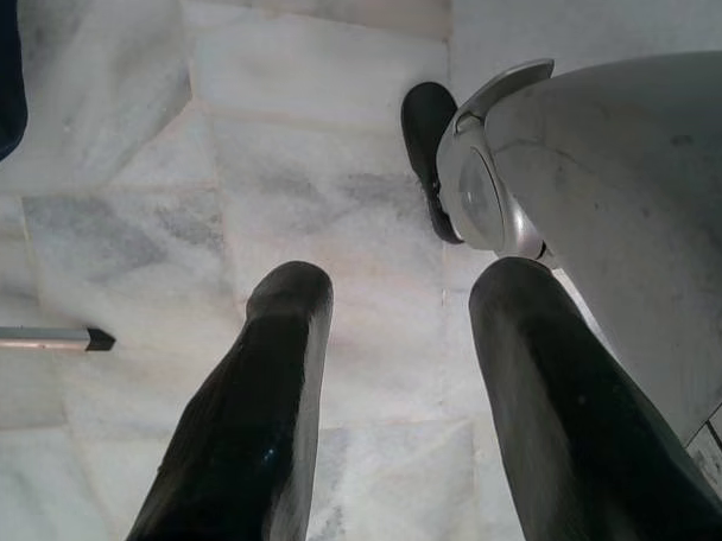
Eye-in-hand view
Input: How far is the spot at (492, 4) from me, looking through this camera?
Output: 52.1 cm
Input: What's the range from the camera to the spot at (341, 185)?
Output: 58.2 cm
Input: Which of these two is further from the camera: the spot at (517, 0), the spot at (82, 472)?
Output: The spot at (82, 472)
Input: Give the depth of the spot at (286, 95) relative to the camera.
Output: 55.6 cm
